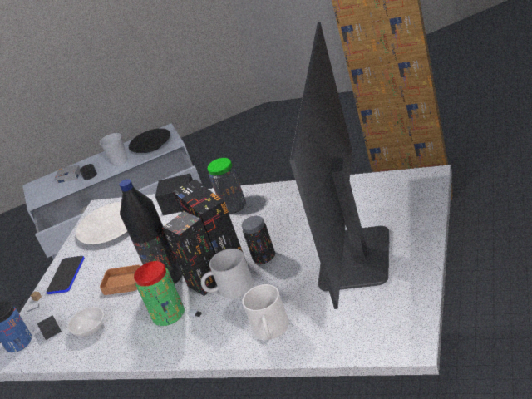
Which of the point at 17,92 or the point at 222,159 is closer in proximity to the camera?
the point at 222,159

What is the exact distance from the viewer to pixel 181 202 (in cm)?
206.9

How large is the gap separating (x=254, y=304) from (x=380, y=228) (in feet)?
1.305

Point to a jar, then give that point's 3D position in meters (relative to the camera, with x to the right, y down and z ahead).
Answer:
[159,293], at (-0.254, 0.224, 1.926)

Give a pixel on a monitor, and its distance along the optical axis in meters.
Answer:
(333, 186), 1.837 meters

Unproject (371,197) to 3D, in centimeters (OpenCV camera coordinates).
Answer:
(28.7, -0.6, 219.2)

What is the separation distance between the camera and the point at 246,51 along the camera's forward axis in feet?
14.533

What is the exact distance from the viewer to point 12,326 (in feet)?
6.624

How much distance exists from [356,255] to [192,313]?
0.423 m

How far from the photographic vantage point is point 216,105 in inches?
177.95

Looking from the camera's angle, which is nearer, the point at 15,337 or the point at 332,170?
the point at 332,170

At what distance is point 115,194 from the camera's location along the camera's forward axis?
10.590 ft

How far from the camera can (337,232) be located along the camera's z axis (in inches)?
71.19

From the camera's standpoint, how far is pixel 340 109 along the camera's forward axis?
207.9cm

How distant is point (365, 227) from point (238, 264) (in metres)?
0.358

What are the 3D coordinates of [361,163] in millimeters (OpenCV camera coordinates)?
(450, -171, 3836)

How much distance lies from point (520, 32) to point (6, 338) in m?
3.431

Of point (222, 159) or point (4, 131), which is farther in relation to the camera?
point (4, 131)

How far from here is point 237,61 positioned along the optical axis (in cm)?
444.2
